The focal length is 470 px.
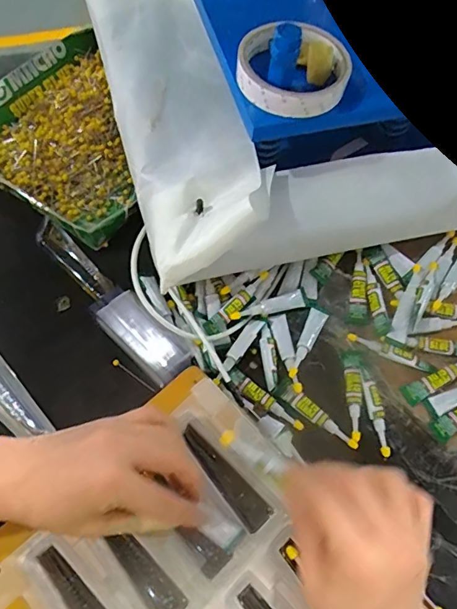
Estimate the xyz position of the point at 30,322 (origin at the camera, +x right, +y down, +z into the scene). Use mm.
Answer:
(-187, 17, 446)

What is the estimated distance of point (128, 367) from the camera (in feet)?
1.41

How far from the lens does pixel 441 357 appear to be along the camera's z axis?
1.466ft

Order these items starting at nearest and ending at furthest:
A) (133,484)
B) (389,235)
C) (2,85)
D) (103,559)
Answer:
(133,484) → (103,559) → (389,235) → (2,85)

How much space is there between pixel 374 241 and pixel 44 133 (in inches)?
14.79

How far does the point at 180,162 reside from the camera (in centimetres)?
42.8

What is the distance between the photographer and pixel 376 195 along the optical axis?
44.2 centimetres

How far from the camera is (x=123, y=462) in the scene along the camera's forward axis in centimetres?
28.2

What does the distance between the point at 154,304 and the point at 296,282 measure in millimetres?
145

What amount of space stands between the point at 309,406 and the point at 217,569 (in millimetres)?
151

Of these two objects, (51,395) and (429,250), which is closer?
(51,395)

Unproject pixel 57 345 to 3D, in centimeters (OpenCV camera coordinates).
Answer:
(-15.8, 3.8, 43.6)

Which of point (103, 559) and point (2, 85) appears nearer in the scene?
point (103, 559)

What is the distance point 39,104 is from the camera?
551mm

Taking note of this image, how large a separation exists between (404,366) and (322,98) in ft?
0.83

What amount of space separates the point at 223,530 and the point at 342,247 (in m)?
0.28

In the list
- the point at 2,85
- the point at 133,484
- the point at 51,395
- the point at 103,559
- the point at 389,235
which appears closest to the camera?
the point at 133,484

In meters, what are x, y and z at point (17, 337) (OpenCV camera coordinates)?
(-0.197, 0.031, 0.440)

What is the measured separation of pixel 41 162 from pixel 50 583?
1.298ft

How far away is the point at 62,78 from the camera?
574 millimetres

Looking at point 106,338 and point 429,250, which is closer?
point 106,338

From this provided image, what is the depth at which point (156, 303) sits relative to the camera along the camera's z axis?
1.465 ft

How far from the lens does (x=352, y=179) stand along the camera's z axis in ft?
1.42
